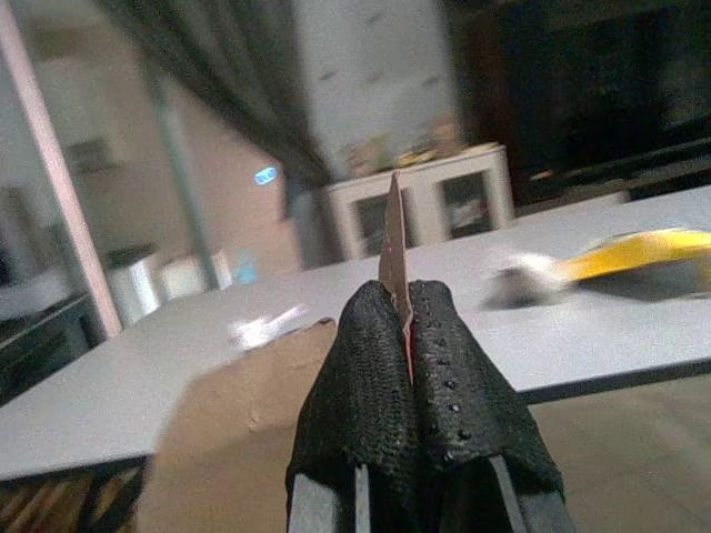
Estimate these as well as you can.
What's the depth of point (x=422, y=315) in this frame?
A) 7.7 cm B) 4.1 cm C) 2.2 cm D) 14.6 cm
A) 7.7 cm
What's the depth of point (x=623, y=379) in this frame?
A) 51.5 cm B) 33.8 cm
B) 33.8 cm
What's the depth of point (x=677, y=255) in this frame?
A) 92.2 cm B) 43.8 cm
B) 43.8 cm
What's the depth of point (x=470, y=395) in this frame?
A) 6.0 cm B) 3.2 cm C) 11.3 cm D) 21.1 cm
A) 6.0 cm
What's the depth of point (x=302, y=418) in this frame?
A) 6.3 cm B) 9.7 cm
A) 6.3 cm
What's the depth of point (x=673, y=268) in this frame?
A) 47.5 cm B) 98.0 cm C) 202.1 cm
A) 47.5 cm
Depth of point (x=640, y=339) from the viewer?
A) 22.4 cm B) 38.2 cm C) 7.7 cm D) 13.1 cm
B) 38.2 cm
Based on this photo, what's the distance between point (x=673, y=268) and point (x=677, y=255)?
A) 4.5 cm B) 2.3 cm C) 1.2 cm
A) 4.5 cm
